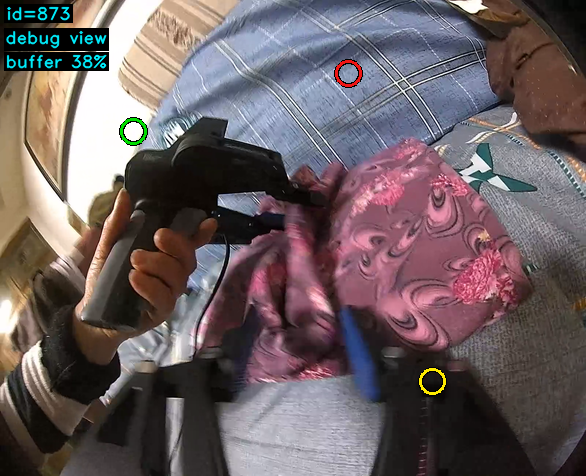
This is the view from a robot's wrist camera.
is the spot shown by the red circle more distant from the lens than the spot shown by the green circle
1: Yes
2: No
2
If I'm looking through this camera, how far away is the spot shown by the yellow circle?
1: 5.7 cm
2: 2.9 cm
1
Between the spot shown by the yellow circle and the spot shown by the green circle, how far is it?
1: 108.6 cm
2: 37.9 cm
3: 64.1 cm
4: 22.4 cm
1
